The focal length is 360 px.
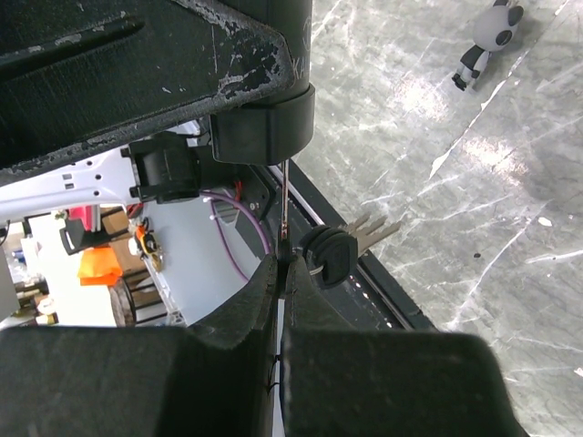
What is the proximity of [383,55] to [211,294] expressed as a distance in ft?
1.725

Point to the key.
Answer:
(283,196)

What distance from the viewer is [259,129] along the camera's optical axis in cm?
9.8

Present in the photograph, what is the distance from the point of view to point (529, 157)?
9.61 inches

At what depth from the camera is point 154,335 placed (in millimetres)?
33

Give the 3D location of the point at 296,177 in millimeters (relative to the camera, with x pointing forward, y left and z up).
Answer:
(438, 2, 48)

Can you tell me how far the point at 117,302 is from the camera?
81.07 inches

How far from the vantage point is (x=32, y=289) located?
2.326 metres

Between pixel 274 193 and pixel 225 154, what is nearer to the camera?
pixel 225 154

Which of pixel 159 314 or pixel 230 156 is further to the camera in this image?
pixel 159 314

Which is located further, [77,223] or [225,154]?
[77,223]

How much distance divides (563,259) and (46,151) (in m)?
0.289

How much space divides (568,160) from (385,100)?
0.150 metres

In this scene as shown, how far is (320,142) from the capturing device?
1.291ft

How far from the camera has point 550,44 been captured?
0.224m

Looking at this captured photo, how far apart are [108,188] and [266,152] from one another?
0.370 m

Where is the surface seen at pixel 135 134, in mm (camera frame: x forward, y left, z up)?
(86, 40, 20)

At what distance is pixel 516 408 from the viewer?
28.1 cm
